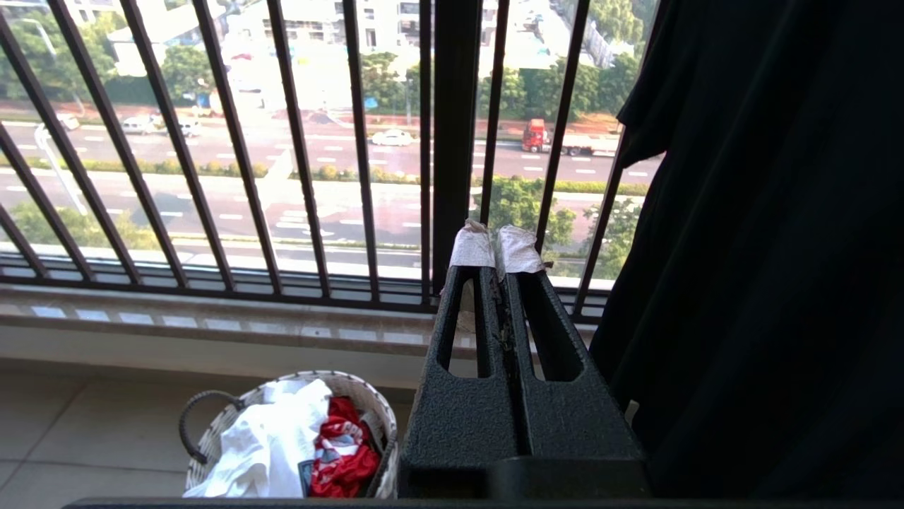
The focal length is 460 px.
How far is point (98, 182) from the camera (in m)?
1.076
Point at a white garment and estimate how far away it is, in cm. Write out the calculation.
Position in the image: (271, 435)
Endpoints: (226, 430), (314, 456)
Size in pixels = sqrt((314 - 226)**2 + (456 - 430)**2) = 92 px
Physical size ~ 10.8 cm
Depth = focal length * physical size / size in pixels = 460 * 10.8 / 92 = 54.0 cm
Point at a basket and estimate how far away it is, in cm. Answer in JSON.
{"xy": [347, 386], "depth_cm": 68.8}
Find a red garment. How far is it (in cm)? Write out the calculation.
Position in the image: (347, 461)
Endpoints: (315, 445), (376, 453)
Size in pixels = sqrt((376 - 315)**2 + (453 - 445)**2) = 62 px
Physical size ~ 8.3 cm
Depth = focal length * physical size / size in pixels = 460 * 8.3 / 62 = 61.6 cm
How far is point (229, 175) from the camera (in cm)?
105.0
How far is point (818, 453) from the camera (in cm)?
32.7
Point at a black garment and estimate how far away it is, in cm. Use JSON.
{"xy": [748, 340], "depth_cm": 37.1}
